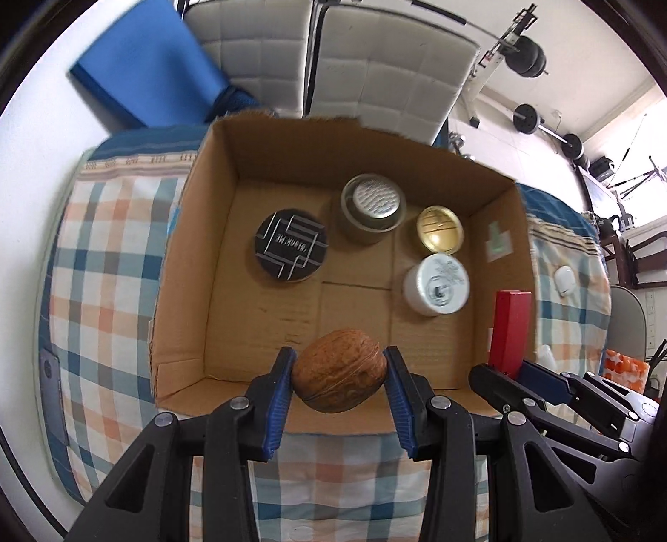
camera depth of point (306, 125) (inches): 8.4
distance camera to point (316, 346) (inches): 4.1
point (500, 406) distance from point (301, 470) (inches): 9.2
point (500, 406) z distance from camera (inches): 3.9
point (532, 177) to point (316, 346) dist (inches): 84.0
